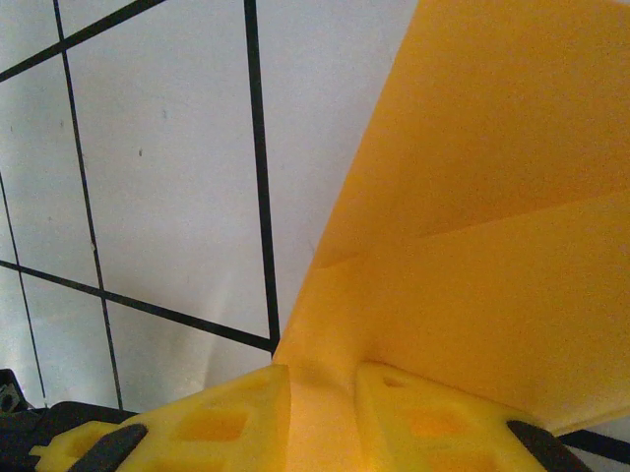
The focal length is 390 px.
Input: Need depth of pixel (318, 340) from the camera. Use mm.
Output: 95 mm.
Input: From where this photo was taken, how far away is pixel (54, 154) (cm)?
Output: 17.0 cm.
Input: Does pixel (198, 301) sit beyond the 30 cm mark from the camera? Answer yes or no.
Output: No.
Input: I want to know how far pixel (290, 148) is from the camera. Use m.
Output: 0.093 m.
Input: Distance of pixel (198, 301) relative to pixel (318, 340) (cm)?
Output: 5.0 cm.
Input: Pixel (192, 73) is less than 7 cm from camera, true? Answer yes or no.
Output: No.
